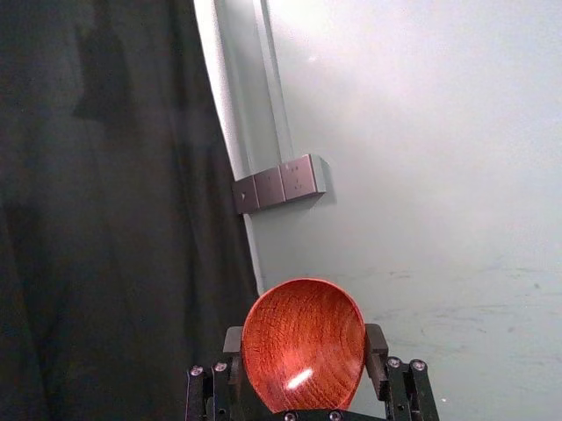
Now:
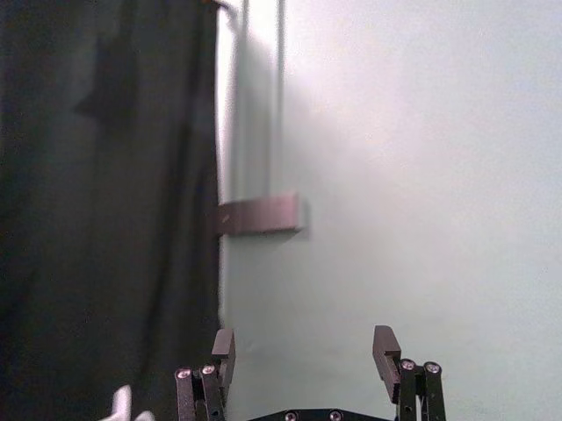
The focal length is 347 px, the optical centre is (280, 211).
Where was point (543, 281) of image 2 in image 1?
out of view
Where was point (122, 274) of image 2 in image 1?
[152, 270]
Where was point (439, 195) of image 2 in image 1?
[472, 125]
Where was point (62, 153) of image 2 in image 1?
[64, 162]
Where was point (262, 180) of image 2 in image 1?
[273, 147]
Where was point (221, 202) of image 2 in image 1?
[235, 178]
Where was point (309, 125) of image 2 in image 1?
[312, 76]
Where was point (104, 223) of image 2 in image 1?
[123, 223]
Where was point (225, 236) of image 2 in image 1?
[246, 215]
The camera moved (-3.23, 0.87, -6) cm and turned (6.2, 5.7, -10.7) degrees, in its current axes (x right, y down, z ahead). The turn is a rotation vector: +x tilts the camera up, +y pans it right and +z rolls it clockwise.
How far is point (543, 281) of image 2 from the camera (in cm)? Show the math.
Same point in image 1: out of view, so can't triangulate
Depth by eye ≈ 56.4 cm
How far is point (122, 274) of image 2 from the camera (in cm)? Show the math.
Same point in image 1: (152, 270)
Lens distortion: small
Corrected for the turn = (152, 270) rotated by (-6.2, -5.7, 10.7) degrees = (95, 283)
Shift in x = 95 − 122 = -27 px
Pixels from centre = 95 − 280 = -185 px
Depth = (focal length × move right − pixels from centre × move ahead) ÷ shift = (347 × (-3.23) − (-185) × (-6)) ÷ (-27) = (-1120.81 − 1110) ÷ (-27) = -2230.81 ÷ (-27) = 82.6 cm
